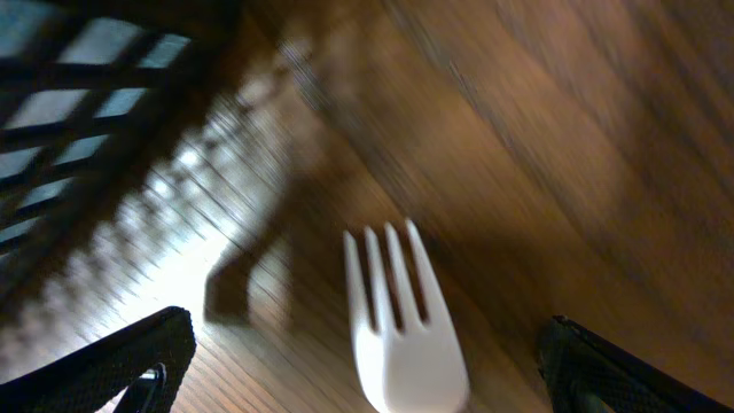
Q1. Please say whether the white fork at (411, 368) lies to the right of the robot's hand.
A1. Yes

